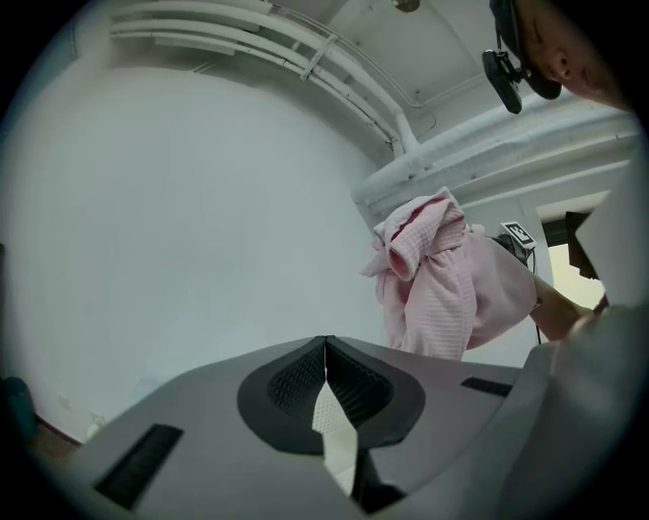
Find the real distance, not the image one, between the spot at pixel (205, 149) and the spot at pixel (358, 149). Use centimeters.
129.4 centimeters

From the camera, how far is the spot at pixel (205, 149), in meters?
0.554 meters

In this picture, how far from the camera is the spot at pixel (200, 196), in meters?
0.538 meters

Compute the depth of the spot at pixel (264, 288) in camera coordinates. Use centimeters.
65.4 centimeters

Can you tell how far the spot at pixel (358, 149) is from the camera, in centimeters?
128.7 centimeters

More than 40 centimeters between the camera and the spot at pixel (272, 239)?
Yes

